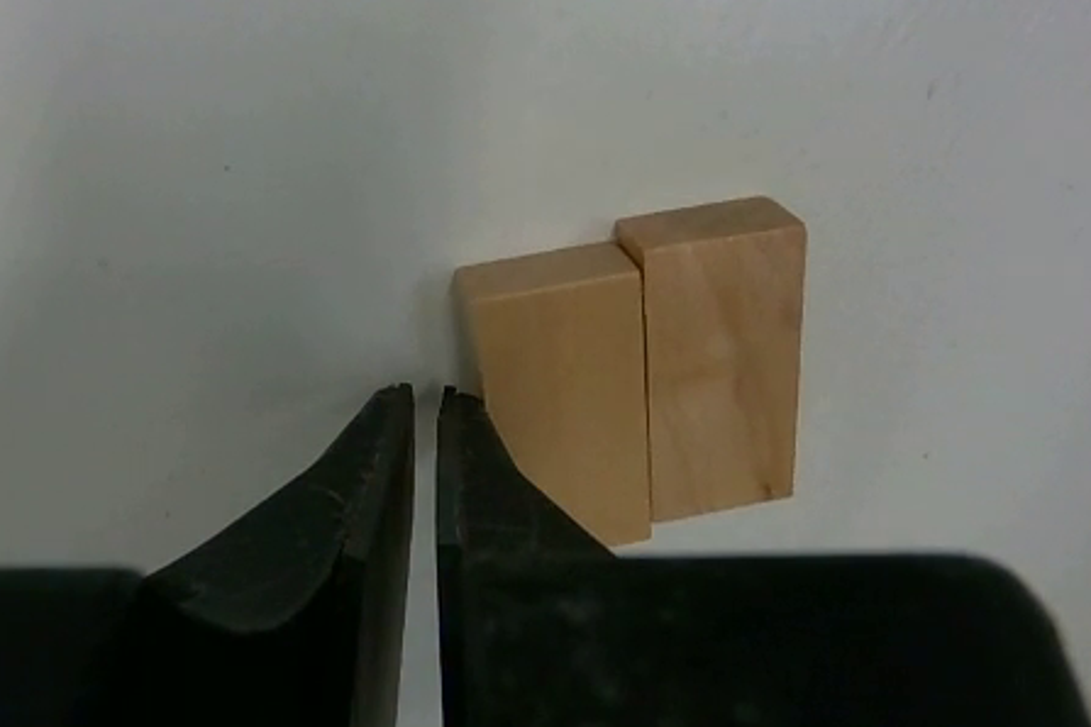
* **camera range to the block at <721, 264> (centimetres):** 14
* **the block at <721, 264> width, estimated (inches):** 1
